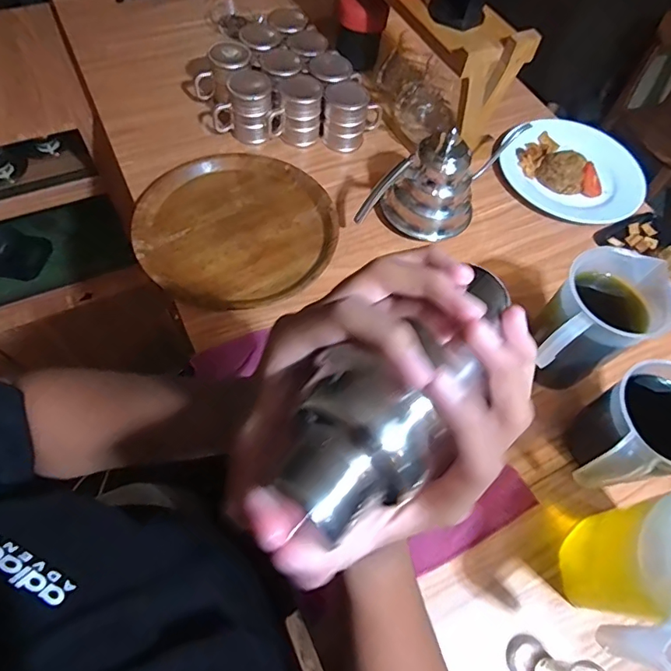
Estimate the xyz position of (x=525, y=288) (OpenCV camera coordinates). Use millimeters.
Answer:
(281, -69, 688)

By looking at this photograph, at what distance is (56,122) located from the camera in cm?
82.8

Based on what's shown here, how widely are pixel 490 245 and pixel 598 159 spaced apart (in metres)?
0.285

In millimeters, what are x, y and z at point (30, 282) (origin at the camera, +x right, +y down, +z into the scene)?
(-766, -132, 1174)

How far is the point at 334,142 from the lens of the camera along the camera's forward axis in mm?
815

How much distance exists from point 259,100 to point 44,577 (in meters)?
0.705

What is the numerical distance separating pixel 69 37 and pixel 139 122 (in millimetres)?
272

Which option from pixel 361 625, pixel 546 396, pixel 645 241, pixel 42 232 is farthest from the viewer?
pixel 42 232

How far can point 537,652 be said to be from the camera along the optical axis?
47.8cm

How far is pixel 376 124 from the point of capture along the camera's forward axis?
2.689 feet

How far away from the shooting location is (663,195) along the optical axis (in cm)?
217.7

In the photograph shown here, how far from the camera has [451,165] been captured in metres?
0.645

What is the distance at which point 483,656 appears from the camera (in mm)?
478

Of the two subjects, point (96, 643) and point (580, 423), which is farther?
point (580, 423)

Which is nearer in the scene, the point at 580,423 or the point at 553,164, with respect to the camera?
the point at 580,423

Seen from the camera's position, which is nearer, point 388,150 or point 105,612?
point 105,612

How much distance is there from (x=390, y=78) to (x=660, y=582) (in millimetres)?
843

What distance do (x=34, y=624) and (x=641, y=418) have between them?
0.682 metres

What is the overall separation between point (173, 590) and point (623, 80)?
9.515 feet

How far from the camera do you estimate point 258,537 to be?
179 millimetres

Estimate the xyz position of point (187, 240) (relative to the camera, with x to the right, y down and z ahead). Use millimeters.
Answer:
(-215, -138, 679)

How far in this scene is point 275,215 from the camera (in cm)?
71.7

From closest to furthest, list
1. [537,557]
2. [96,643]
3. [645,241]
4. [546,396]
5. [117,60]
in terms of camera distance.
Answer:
[96,643] < [537,557] < [546,396] < [645,241] < [117,60]
